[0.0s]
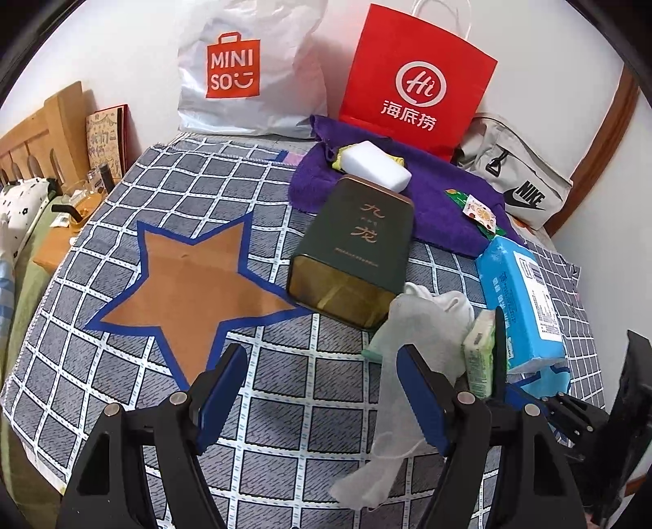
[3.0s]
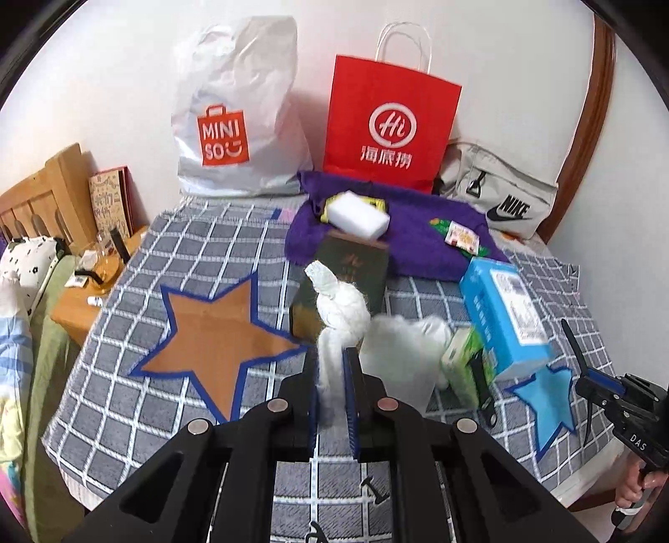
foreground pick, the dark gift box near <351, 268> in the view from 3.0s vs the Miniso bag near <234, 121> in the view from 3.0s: The dark gift box.
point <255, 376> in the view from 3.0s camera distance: 22.0 cm.
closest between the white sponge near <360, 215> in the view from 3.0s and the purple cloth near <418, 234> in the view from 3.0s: The white sponge.
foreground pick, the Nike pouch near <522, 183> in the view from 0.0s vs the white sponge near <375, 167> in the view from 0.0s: The white sponge.
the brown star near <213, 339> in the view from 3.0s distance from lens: 24.1 cm.
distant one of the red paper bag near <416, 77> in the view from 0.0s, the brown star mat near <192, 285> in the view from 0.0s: The red paper bag.
